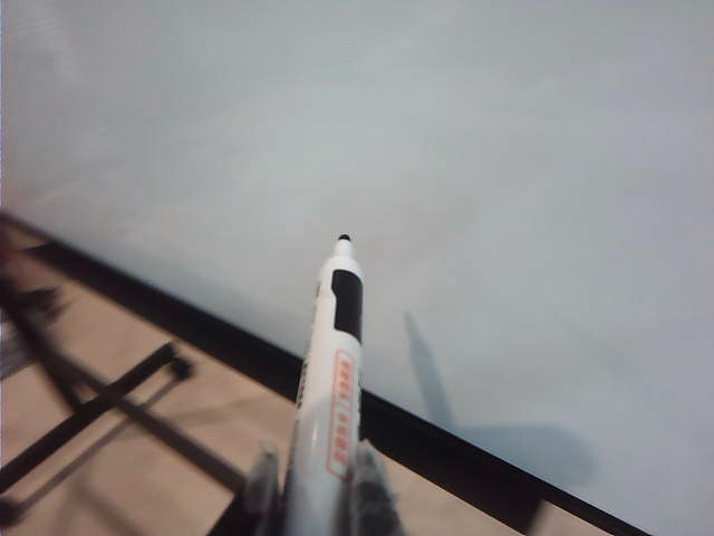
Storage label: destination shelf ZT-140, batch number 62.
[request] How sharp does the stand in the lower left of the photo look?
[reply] Blurry and out of focus
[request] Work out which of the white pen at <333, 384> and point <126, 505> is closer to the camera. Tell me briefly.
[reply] The white pen at <333, 384>, by the look of it.
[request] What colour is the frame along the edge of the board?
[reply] Black
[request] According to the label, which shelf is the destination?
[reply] The destination shelf is ZT-140.
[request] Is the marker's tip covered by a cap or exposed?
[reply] The marker's tip is exposed, with no cap on it.
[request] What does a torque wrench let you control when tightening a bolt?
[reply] It lets you control how much turning force is applied to the bolt.
